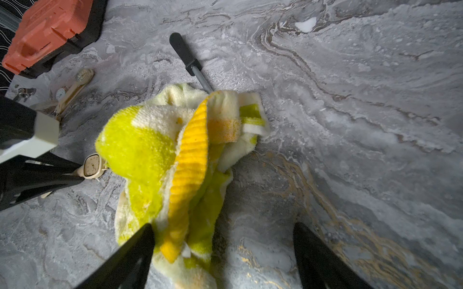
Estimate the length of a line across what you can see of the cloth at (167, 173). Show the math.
Real span ≈ 11.1 cm
Opposite edges: (96, 149), (225, 193)
Span in pixels = √((225 - 96)² + (193 - 149)²) = 136 px
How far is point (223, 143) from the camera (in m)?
0.132
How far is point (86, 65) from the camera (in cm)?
34.9
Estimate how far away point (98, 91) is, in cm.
30.2
